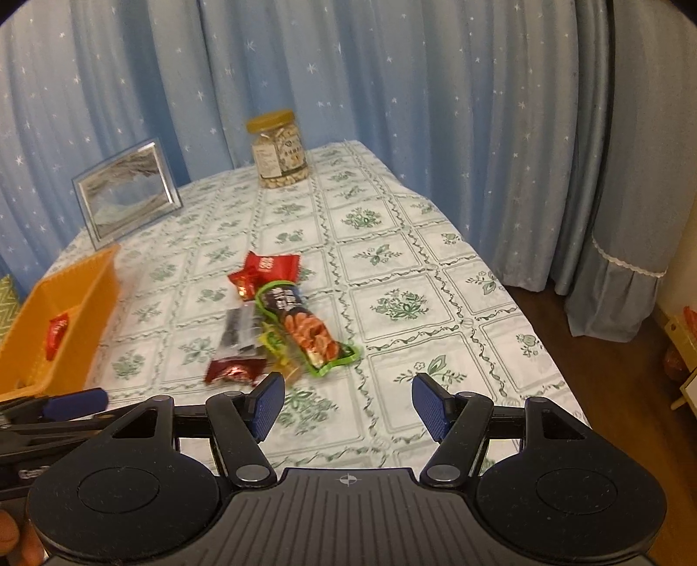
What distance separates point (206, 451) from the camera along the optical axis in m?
0.211

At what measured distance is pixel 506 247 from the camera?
1208 millimetres

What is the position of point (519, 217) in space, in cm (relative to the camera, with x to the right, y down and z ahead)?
(66.3, -32.4, 110.6)

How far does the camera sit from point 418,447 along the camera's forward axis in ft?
0.651

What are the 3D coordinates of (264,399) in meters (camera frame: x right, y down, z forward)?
(-0.027, 0.032, 0.101)

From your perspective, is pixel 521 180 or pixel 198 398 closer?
pixel 198 398

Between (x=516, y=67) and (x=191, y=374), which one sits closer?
(x=191, y=374)

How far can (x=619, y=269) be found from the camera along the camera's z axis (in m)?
0.842

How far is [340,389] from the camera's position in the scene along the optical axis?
24.4 cm

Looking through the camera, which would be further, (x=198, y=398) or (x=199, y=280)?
(x=199, y=280)

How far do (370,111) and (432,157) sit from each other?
0.797 feet

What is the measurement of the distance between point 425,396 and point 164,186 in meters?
0.653

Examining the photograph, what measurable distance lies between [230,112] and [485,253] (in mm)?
1038

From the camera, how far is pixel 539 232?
111.1 centimetres

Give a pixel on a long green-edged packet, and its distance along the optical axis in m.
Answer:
(305, 331), 0.261 m

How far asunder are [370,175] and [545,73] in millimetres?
817

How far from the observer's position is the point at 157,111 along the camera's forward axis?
66.7cm

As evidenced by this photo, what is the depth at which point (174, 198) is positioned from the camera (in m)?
0.568
